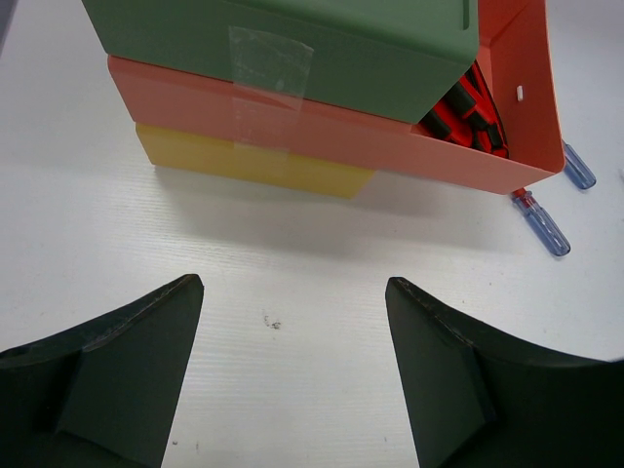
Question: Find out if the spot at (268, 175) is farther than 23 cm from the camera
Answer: yes

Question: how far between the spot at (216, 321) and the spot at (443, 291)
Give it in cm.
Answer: 22.5 cm

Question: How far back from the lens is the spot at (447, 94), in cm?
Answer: 32.6 cm

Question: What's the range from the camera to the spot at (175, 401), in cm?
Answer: 12.3 cm

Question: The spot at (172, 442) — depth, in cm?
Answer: 30.5 cm

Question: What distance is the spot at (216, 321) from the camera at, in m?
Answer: 0.337 m

